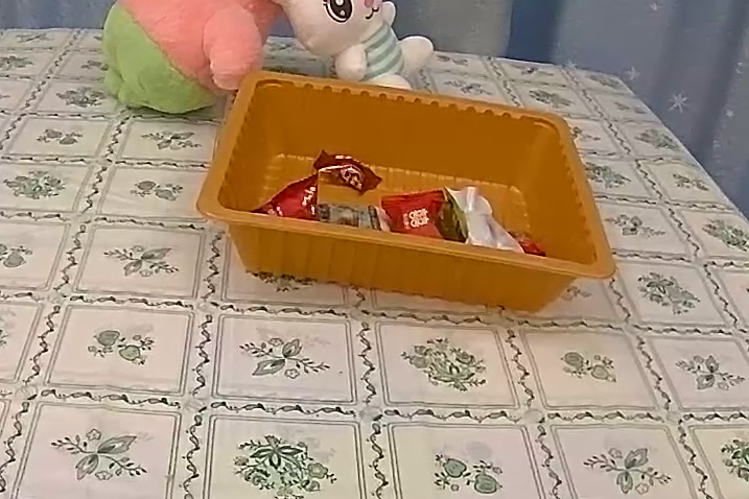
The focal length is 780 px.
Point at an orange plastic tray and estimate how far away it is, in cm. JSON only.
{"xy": [424, 142], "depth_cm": 63.1}
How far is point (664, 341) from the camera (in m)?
0.520
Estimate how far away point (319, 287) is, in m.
0.531
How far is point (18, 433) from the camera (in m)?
0.408
